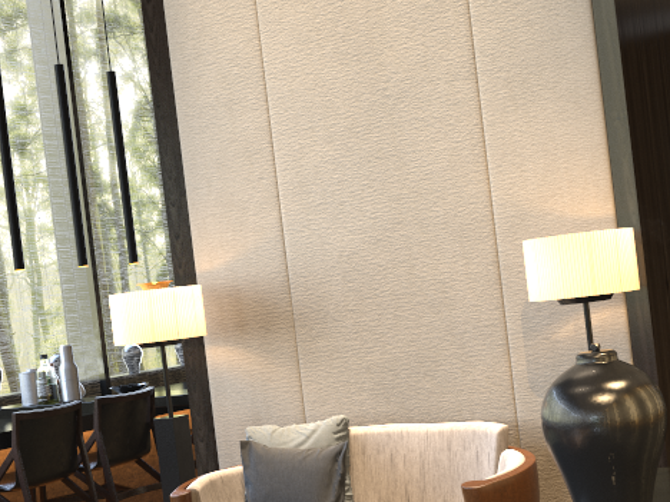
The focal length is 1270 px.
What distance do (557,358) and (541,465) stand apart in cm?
41

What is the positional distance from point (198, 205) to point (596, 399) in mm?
2858

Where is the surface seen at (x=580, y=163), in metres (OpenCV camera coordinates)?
(0.89, -0.32, 4.55)

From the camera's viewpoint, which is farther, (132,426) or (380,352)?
(132,426)

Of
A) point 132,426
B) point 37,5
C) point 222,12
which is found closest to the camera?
point 222,12

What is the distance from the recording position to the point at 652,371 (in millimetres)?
4410

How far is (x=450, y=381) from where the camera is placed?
486 cm

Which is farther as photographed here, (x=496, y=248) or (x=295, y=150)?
(x=295, y=150)

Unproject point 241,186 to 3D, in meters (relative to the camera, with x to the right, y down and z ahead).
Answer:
(-0.39, -0.27, 5.37)

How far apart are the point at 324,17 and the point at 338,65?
0.66 ft

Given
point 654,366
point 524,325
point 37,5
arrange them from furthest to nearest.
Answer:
point 37,5 → point 524,325 → point 654,366

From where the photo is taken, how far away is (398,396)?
4.99 m

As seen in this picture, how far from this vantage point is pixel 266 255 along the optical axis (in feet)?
17.4

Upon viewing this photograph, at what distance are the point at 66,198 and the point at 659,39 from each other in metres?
5.86

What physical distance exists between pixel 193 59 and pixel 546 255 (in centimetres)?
204

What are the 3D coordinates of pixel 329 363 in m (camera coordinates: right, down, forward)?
(-0.02, 0.46, 5.16)

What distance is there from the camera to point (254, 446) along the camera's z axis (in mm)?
4792

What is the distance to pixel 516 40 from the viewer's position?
15.3ft

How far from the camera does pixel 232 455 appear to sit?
214 inches

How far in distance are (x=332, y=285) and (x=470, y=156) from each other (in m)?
0.80

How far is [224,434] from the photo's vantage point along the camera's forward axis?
17.9 ft

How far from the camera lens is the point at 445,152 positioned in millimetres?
4846

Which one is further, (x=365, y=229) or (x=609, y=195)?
(x=365, y=229)
